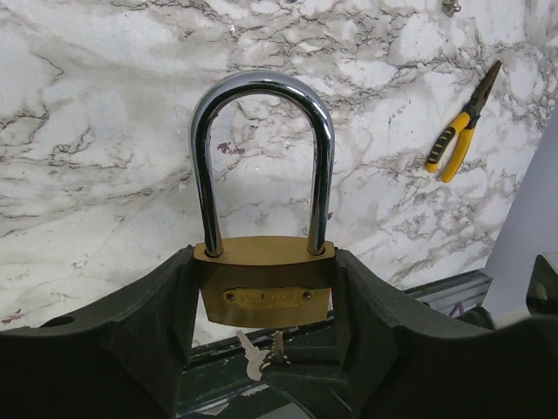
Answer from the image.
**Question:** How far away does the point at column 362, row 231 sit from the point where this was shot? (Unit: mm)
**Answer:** Around 423 mm

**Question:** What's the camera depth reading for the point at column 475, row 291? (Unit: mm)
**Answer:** Around 684 mm

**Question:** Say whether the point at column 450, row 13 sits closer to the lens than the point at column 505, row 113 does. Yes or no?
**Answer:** Yes

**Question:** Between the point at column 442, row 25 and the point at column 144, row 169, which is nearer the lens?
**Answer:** The point at column 144, row 169

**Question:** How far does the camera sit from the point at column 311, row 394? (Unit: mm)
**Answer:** Around 192 mm

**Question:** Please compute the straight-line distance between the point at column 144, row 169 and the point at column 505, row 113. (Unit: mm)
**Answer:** Around 504 mm

